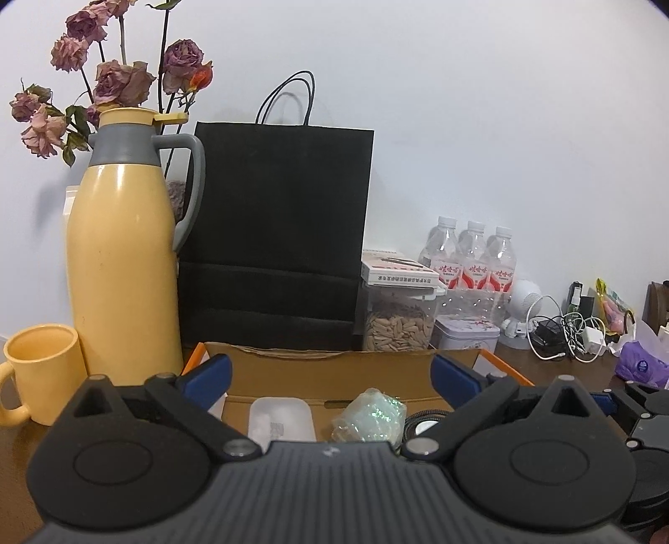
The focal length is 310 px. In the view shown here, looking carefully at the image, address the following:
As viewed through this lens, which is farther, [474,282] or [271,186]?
[474,282]

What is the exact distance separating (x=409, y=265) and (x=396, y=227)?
135 mm

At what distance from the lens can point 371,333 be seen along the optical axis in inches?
17.37

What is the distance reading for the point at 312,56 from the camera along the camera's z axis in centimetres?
45.1

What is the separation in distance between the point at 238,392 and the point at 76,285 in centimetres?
21.5

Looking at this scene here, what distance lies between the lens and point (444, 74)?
477mm

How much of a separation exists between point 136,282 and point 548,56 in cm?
92.8

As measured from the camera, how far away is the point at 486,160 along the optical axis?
20.63 inches

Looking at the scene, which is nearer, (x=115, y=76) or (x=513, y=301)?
(x=115, y=76)

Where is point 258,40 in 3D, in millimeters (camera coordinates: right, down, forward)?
(-135, -432, 432)

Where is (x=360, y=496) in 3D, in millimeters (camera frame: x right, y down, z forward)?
(5, 38, 46)

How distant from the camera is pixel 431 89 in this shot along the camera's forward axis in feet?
1.587

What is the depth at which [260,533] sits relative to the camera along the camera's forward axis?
36 millimetres

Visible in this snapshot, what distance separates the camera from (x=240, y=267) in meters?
0.417

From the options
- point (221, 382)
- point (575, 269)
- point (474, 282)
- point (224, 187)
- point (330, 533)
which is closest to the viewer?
point (330, 533)

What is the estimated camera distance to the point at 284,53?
0.445 m

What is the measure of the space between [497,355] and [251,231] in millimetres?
472

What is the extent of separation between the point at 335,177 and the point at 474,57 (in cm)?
43.5

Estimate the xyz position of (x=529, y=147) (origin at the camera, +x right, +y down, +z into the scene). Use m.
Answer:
(0.418, -0.281, 0.523)

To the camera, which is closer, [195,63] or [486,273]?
[195,63]

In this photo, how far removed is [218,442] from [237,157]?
402 mm

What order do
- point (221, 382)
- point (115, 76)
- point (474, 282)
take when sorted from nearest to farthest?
1. point (221, 382)
2. point (115, 76)
3. point (474, 282)

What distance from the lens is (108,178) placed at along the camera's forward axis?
0.244 metres
